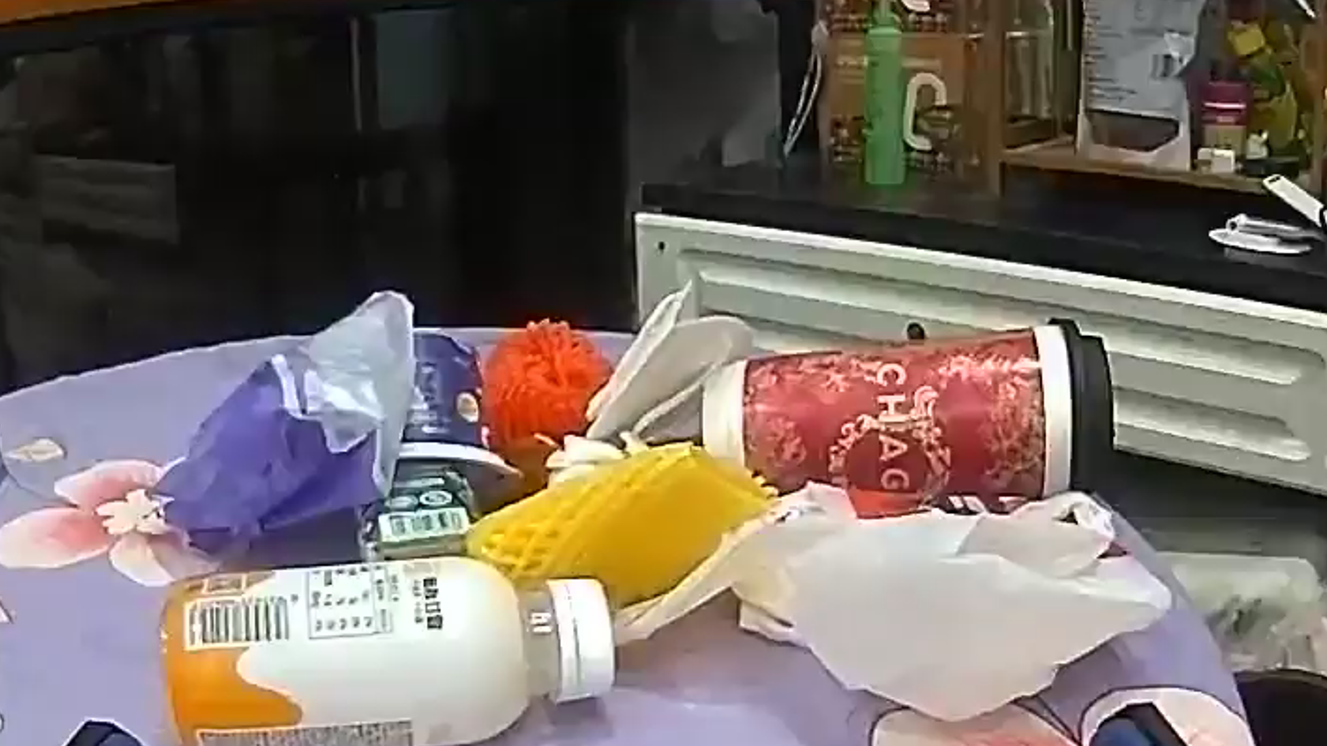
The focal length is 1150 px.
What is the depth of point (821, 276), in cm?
109.1
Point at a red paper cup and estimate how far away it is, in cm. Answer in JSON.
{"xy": [896, 422], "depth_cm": 48.2}
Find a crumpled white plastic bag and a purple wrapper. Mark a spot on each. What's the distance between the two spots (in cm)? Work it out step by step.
Crumpled white plastic bag: at (947, 604), depth ≈ 31.7 cm
Purple wrapper: at (278, 430), depth ≈ 41.3 cm
Gap across the image ≈ 22.5 cm
Depth gap = 41.3 - 31.7 = 9.6 cm
Straight-line distance = √(gap across the image² + depth gap²) = √(22.5² + 9.6²) = 24.5 cm
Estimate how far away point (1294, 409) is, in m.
0.81
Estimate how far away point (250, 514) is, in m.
0.45
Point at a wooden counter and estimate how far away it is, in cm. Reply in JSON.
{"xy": [21, 17], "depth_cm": 70.2}
